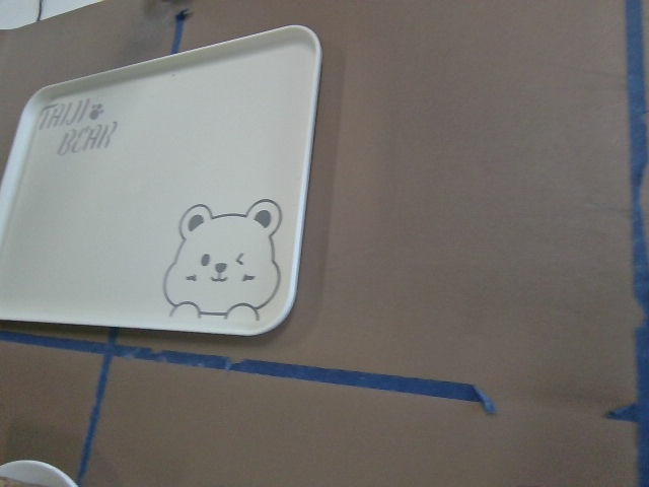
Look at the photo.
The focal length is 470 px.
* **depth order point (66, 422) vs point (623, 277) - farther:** point (66, 422)
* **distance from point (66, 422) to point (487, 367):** 354 mm
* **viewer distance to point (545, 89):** 324 mm
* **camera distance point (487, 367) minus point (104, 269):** -151 mm
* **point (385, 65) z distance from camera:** 382 mm
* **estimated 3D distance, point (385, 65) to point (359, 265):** 168 mm
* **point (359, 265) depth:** 341 mm
